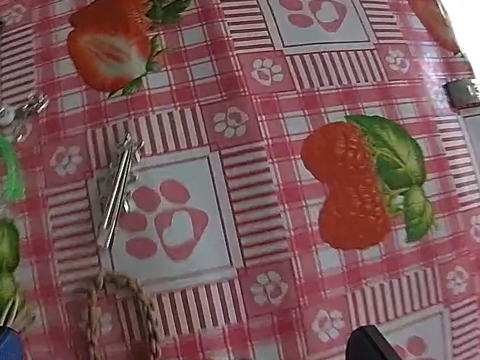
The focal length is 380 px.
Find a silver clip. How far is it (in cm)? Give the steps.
Pixel: (115, 199)
Endpoints: (102, 248), (134, 138)
Size in pixels = √((134 - 102)² + (248 - 138)²) = 115 px
True size ≈ 6.4 cm
Depth = focal length · true size / size in pixels = 380 · 6.4 / 115 = 21.1 cm
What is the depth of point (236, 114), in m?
0.214
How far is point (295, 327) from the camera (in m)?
0.202
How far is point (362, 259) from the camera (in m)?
0.205
